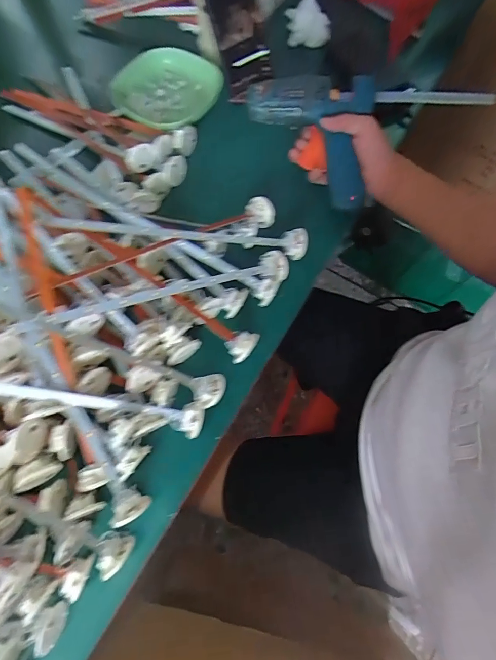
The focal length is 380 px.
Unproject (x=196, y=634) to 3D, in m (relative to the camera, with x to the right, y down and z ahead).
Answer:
(-0.068, 0.400, 0.501)

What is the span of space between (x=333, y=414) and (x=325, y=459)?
0.253 feet

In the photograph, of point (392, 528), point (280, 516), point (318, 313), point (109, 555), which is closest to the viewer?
point (109, 555)

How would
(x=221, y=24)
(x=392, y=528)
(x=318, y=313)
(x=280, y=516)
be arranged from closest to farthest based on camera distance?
(x=392, y=528)
(x=221, y=24)
(x=280, y=516)
(x=318, y=313)

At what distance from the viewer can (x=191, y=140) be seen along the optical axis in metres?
0.525

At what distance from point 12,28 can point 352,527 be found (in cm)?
110.7

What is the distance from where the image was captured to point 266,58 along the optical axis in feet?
1.866

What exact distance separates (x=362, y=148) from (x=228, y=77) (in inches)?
9.40

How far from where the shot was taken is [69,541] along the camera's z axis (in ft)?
1.170

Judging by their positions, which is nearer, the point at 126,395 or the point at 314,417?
the point at 126,395

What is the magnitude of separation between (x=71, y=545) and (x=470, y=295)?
112.4 centimetres

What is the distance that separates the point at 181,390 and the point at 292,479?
32.0cm

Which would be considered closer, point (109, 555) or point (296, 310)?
point (109, 555)

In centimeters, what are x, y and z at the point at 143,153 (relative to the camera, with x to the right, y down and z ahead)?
(-13.6, -23.0, 48.6)

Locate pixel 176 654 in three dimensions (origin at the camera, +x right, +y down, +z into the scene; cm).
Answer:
(-8.8, 40.0, 47.0)

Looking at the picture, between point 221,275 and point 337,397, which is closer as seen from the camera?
point 221,275

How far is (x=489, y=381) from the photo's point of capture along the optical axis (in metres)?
0.260

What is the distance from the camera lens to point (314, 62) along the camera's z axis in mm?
654

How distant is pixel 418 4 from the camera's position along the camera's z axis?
2.039ft

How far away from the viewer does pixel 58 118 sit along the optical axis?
1.842ft

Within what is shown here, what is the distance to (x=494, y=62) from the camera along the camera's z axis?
591 mm

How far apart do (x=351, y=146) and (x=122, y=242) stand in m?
0.311

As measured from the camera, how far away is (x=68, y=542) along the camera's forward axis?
357 millimetres
